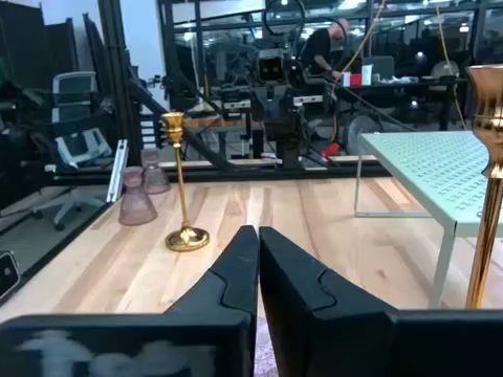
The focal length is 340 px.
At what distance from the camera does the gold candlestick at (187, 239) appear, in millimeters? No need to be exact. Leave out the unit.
502
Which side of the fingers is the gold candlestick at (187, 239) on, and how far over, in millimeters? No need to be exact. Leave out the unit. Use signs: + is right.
-77
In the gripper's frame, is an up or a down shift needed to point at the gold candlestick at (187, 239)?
down
